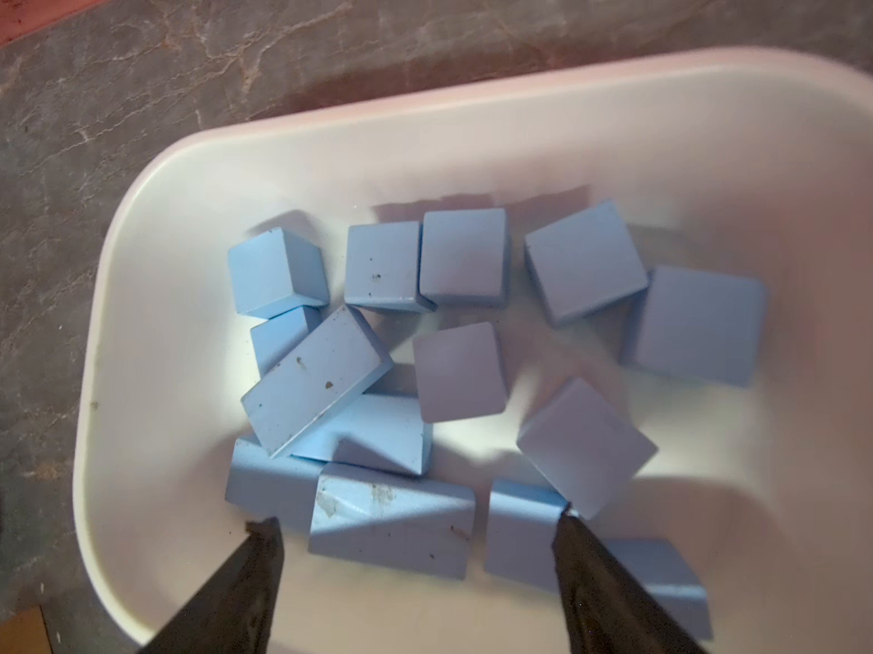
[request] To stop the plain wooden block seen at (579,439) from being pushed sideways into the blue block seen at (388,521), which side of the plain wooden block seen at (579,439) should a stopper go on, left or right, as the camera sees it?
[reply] Left
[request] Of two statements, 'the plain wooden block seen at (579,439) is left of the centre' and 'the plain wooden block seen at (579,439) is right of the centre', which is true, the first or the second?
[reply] The second
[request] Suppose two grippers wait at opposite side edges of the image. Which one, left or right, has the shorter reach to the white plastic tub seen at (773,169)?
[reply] Right
